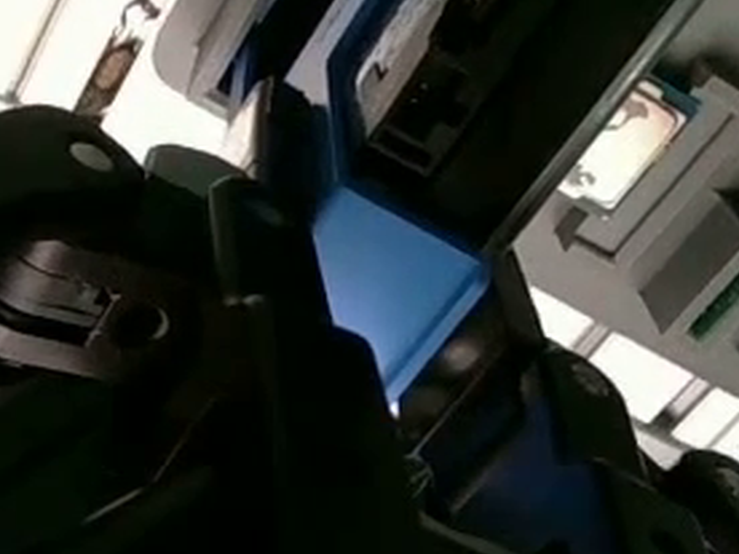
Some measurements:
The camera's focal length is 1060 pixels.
Which is at less depth: the surface at (x=614, y=376) or the surface at (x=194, y=129)?
Answer: the surface at (x=194, y=129)
Which is at less depth: the surface at (x=357, y=252) or the surface at (x=25, y=252)?
Answer: the surface at (x=25, y=252)
Which is at less depth: the surface at (x=483, y=491) or the surface at (x=582, y=266)?
Answer: the surface at (x=483, y=491)
How far do you reckon the surface at (x=582, y=266) is from the surface at (x=25, y=252)? Answer in inches. Round it.
Answer: approx. 8in
Let me know the depth of the surface at (x=223, y=309). Answer in inches. Round it.
Answer: approx. 4in
In the actual world, the surface at (x=194, y=129) is how far from the surface at (x=614, y=376)? Answer in inches. Round it.
Answer: approx. 6in
Give me the direct distance from the surface at (x=357, y=252) to the surface at (x=223, y=309). Answer in inches. Round it.
Answer: approx. 1in
